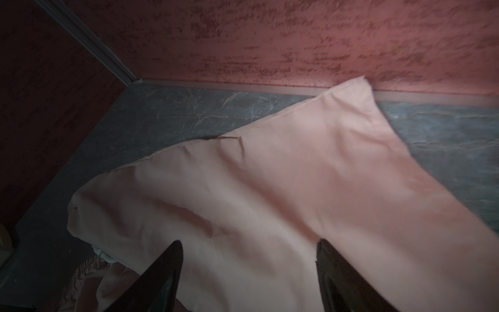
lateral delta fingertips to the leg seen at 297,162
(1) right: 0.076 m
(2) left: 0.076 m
1
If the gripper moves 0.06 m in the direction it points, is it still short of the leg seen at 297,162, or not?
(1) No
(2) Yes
2
